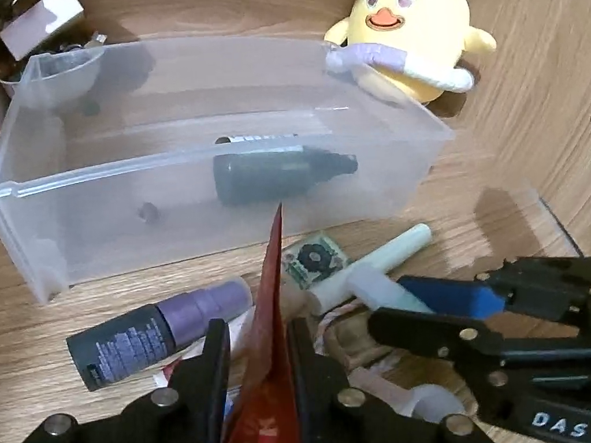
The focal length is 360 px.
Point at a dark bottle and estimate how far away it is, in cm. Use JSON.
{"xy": [136, 340], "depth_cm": 13.5}
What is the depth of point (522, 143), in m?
0.322
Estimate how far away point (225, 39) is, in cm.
25.0
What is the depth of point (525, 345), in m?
0.099
